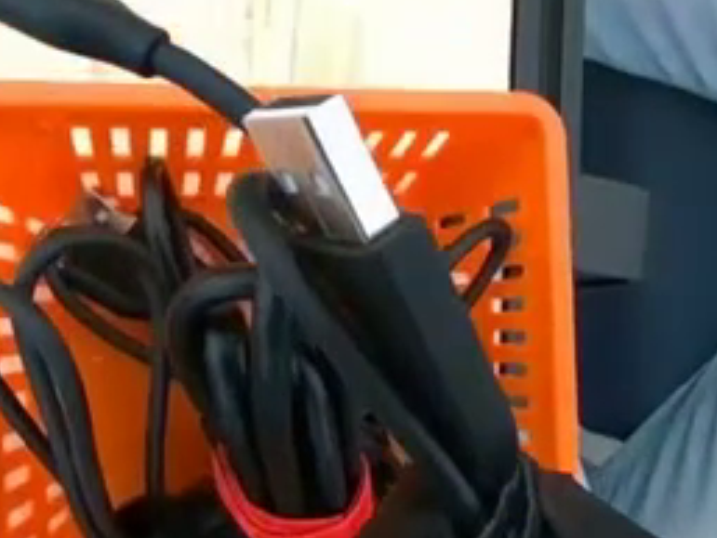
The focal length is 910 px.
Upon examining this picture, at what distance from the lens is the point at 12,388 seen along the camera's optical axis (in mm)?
172

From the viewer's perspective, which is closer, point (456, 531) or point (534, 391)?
point (456, 531)

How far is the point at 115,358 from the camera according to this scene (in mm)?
220

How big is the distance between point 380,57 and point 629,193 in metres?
0.082

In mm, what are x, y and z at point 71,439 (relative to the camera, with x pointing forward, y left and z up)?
(159, 50, -30)

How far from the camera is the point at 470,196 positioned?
0.209 meters

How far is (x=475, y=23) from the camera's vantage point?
0.258m

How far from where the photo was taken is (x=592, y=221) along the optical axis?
26.1 cm

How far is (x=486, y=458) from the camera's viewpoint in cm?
8.9

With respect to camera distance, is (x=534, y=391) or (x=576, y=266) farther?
(x=576, y=266)

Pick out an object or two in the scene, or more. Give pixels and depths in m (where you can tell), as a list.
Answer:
- black USB cable (244, 380)
- orange basket (46, 140): 0.181 m

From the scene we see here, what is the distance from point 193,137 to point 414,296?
109mm

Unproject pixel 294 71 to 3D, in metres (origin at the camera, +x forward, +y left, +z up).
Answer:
(0.244, 0.016, 0.051)

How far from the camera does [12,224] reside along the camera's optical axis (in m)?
0.182

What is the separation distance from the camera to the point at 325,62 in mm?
246

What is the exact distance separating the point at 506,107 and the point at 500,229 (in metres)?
0.027

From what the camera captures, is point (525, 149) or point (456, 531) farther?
point (525, 149)

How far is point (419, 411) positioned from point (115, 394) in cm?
14.6
